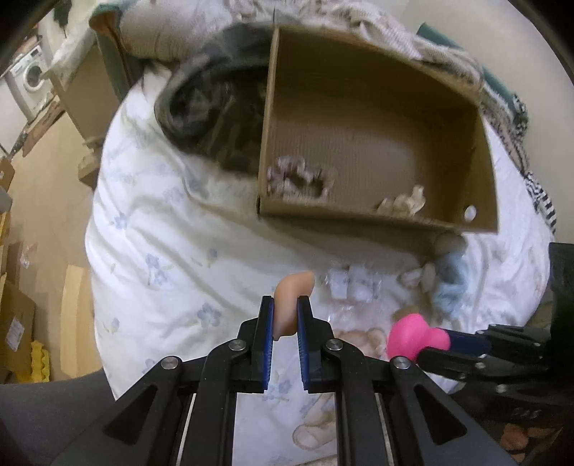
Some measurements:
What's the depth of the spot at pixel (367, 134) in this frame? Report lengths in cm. 25.4
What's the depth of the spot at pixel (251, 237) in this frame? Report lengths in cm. 21.3
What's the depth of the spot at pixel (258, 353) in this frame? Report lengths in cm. 7.6
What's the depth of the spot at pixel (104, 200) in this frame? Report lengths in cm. 20.2
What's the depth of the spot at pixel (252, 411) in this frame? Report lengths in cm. 15.7
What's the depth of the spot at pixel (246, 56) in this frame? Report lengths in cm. 25.5
